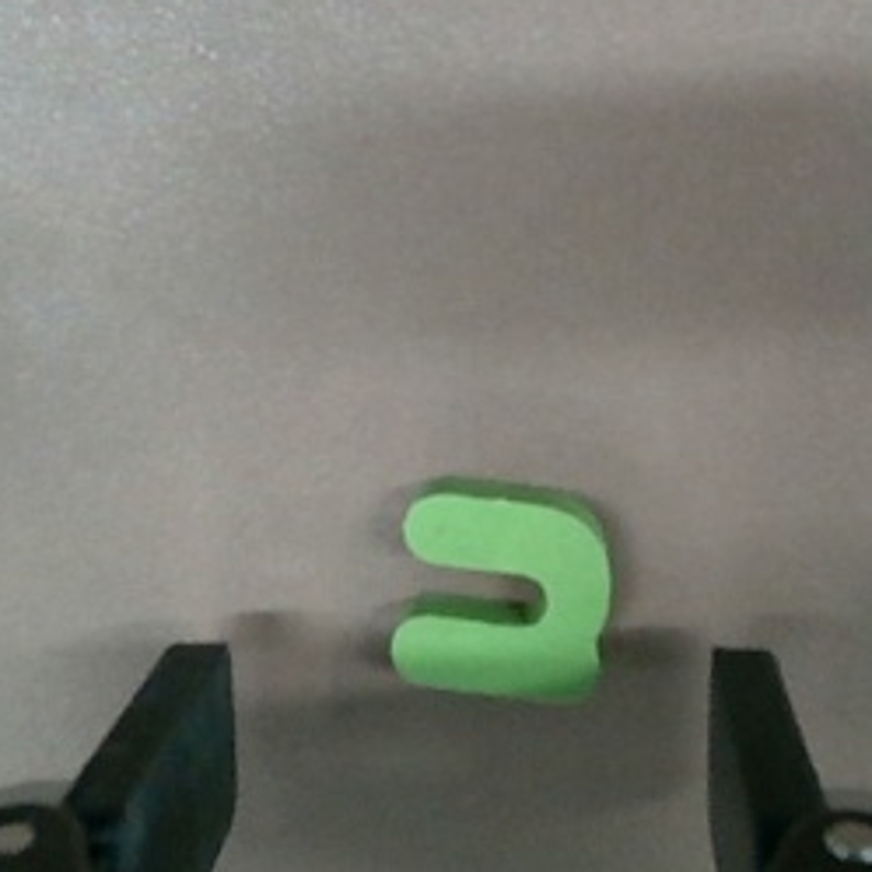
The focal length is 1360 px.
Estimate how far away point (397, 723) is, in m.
0.166
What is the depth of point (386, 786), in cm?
16.7
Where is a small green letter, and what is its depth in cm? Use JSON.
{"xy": [474, 646], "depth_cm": 15.7}
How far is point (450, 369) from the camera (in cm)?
16.1
